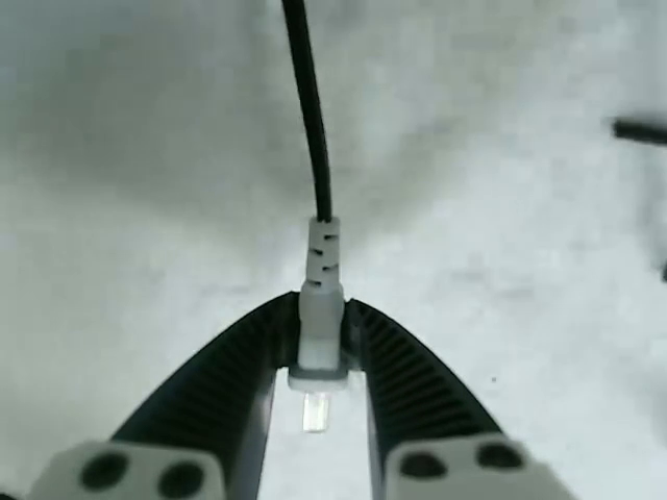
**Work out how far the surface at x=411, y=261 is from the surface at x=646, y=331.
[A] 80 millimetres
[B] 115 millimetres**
A

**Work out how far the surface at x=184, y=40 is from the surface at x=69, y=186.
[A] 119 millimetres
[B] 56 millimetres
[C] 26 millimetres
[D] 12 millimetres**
B

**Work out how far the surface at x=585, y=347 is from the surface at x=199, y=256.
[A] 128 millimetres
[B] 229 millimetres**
A

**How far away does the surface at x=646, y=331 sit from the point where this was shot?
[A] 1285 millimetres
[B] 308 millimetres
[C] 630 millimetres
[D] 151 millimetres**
D

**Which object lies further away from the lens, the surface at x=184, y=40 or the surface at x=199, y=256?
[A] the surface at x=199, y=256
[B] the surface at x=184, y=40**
A

